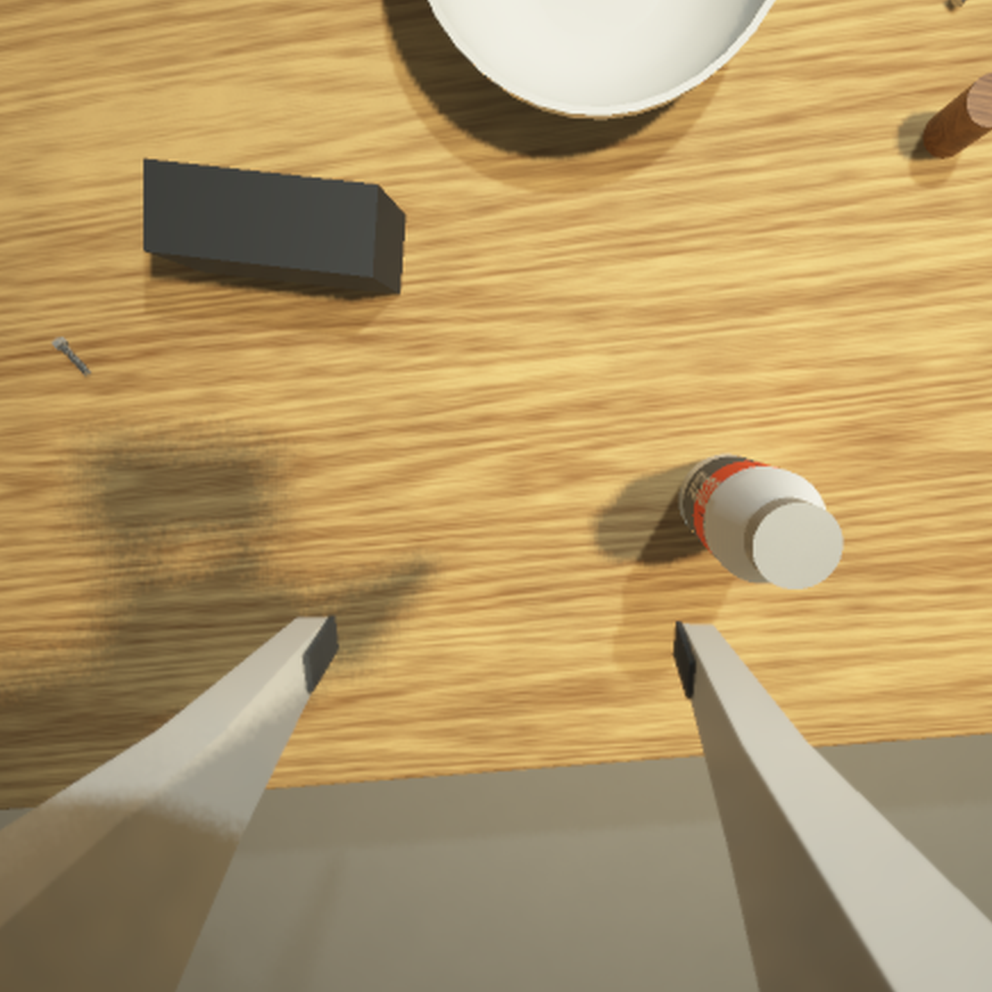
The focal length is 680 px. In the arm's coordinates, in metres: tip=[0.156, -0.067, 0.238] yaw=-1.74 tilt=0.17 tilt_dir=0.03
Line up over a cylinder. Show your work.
Cylinder: at (972, 114)
Where the gripper would land: (549, 500)
Error right in the image: about 0.171 m
Error up in the image: about 0.167 m
Image right, in the arm's axes = (cos(yaw), sin(yaw)) = (cos(-1.74), sin(-1.74)) = (-0.168, -0.986)
Image up, in the arm's axes = (-sin(yaw), cos(yaw)) = (0.986, -0.168)
Move = error right * image right + error up * image up = 0.171 * (-0.168, -0.986) + 0.167 * (0.986, -0.168) = (0.136, -0.197) m
Target = tip + move = (0.156, -0.067) + (0.136, -0.197) = (0.292, -0.264) m
Distance to move = sqrt(0.136^2 + (-0.197)^2) = 0.239 m
Lined up to begin with (within 0.02 m)? 0.239 >= 0.02, so no
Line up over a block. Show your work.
Block: at (274, 226)
Where the gripper would land: (549, 500)
Error right in the image: about -0.116 m
Error up in the image: about 0.121 m
Image right, in the arm's axes = (cos(yaw), sin(yaw)) = (cos(-1.74), sin(-1.74)) = (-0.168, -0.986)
Image up, in the arm's axes = (-sin(yaw), cos(yaw)) = (0.986, -0.168)
Move = error right * image right + error up * image up = -0.116 * (-0.168, -0.986) + 0.121 * (0.986, -0.168) = (0.139, 0.094) m
Target = tip + move = (0.156, -0.067) + (0.139, 0.094) = (0.295, 0.027) m
Distance to move = sqrt(0.139^2 + 0.094^2) = 0.168 m
Lined up to begin with (within 0.02 m)? 0.168 >= 0.02, so no
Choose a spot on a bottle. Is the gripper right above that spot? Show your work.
Bottle: at (761, 522)
Where the gripper would land: (549, 500)
Error right in the image: about 0.077 m
Error up in the image: about 0.011 m (measured parallel to the ground, though from here the point appears below the landing spot)
Image right, in the arm's axes = (cos(yaw), sin(yaw)) = (cos(-1.74), sin(-1.74)) = (-0.168, -0.986)
Image up, in the arm's axes = (-sin(yaw), cos(yaw)) = (0.986, -0.168)
Move = error right * image right + error up * image up = 0.077 * (-0.168, -0.986) + 0.011 * (0.986, -0.168) = (-0.002, -0.078) m
Target = tip + move = (0.156, -0.067) + (-0.002, -0.078) = (0.154, -0.145) m
Distance to move = sqrt((-0.002)^2 + (-0.078)^2) = 0.078 m
Lined up (within 0.02 m)? 0.078 >= 0.02, so no
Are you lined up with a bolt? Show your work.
Bolt: at (71, 356)
Where the gripper would land: (549, 500)
Error right in the image: about -0.243 m
Error up in the image: about 0.069 m
Image right, in the arm's axes = (cos(yaw), sin(yaw)) = (cos(-1.74), sin(-1.74)) = (-0.168, -0.986)
Image up, in the arm's axes = (-sin(yaw), cos(yaw)) = (0.986, -0.168)
Move = error right * image right + error up * image up = -0.243 * (-0.168, -0.986) + 0.069 * (0.986, -0.168) = (0.109, 0.228) m
Target = tip + move = (0.156, -0.067) + (0.109, 0.228) = (0.265, 0.161) m
Distance to move = sqrt(0.109^2 + 0.228^2) = 0.253 m
Lined up (within 0.02 m)? 0.253 >= 0.02, so no
